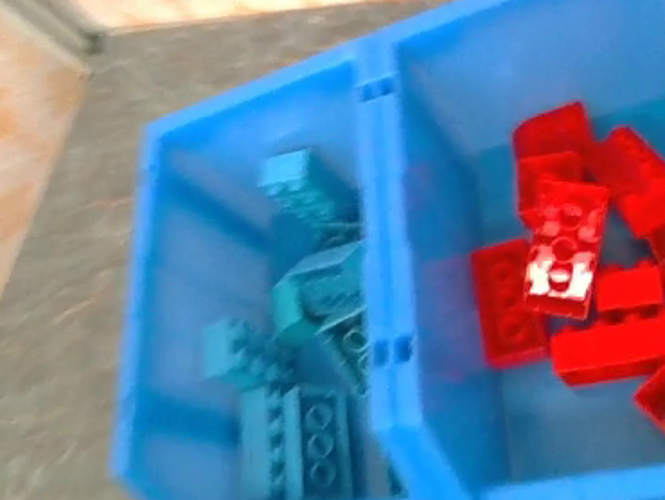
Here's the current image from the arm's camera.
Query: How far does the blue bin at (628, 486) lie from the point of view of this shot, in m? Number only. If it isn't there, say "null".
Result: 0.271
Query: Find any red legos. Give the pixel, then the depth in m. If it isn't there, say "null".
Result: (565, 252), 0.335 m
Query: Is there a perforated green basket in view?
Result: no
